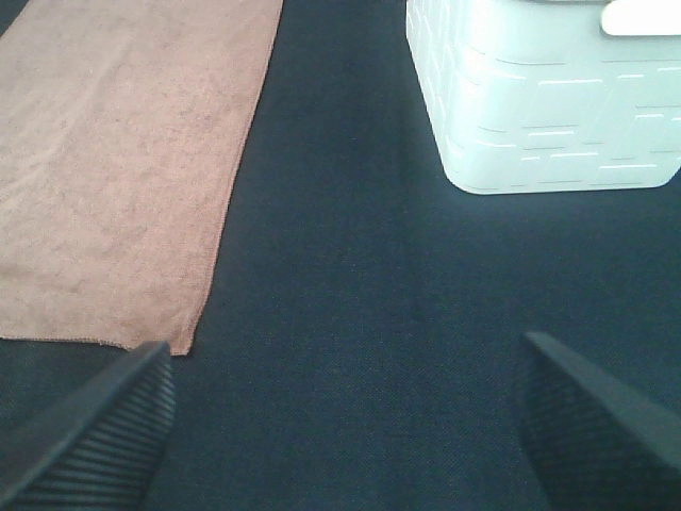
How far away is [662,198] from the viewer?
1.588ft

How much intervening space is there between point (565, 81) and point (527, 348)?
0.335 m

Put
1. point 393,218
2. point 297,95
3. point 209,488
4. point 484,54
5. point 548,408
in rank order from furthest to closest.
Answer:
point 297,95
point 393,218
point 484,54
point 209,488
point 548,408

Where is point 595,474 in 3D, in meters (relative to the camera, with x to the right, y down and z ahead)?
(0.042, 0.039, 0.089)

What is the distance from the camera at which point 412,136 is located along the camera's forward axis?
0.529 m

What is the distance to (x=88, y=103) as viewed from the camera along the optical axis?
1.791 ft

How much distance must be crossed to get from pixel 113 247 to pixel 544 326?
341 millimetres

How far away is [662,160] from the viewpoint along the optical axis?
0.462 metres

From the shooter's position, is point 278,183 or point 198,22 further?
point 198,22

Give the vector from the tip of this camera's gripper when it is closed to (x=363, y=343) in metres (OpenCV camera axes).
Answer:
(0.016, 0.045, 0.264)

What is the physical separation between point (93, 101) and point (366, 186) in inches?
11.75

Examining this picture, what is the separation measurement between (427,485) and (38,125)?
47.6cm

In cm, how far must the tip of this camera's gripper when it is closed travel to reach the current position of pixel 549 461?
4.5

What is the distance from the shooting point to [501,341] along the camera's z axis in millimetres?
388

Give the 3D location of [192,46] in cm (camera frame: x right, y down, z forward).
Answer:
(-17.1, -22.0, 61.7)

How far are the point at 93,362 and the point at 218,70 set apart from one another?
349 mm

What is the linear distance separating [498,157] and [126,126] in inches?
13.95

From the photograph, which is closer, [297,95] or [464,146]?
[464,146]

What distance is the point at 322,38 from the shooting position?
636 mm

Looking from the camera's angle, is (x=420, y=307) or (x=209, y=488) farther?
(x=420, y=307)

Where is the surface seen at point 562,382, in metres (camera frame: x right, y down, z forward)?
(0.041, 0.027, 0.098)

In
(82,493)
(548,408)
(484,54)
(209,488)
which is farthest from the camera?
(484,54)

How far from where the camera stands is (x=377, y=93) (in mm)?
572

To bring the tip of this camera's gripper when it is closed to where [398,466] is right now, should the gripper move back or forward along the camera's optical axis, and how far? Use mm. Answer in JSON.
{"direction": "forward", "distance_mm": 212}

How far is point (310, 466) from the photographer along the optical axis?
331 millimetres

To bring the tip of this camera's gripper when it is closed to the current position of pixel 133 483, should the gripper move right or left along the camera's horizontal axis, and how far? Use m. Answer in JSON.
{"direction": "left", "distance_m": 0.038}

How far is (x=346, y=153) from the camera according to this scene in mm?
511
